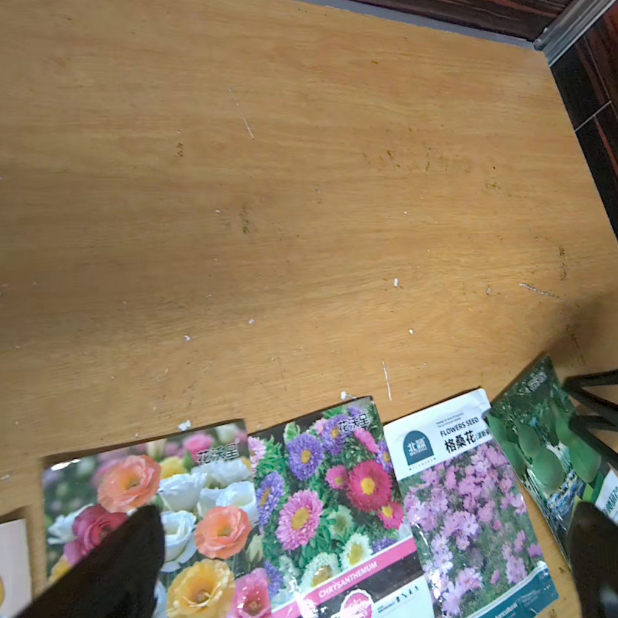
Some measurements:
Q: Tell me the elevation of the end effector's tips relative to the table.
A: Approximately 218 mm.
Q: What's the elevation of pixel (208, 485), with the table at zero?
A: Approximately 0 mm.
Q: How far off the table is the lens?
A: Approximately 316 mm.
